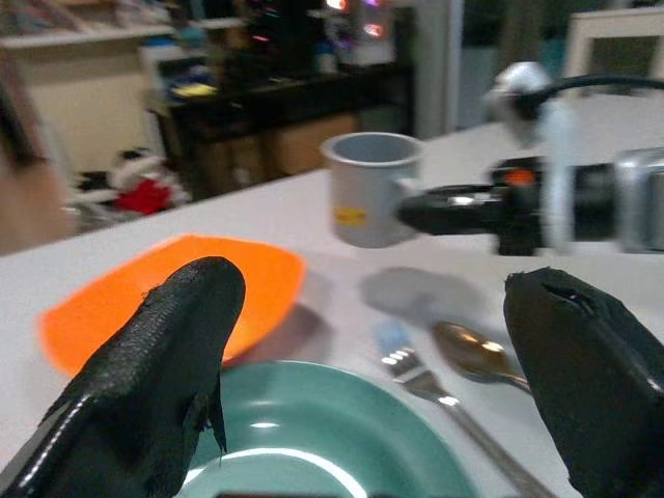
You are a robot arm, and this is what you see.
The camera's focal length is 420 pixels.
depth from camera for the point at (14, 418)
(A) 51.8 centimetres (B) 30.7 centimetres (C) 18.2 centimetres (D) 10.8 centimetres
B
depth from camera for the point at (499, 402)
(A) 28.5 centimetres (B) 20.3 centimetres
A
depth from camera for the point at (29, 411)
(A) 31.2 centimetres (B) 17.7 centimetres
A
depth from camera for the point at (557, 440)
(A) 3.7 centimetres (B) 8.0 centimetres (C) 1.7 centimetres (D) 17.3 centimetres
B
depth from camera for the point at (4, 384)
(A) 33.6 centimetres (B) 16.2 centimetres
A
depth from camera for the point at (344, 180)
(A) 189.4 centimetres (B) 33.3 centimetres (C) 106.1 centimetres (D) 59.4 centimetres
B
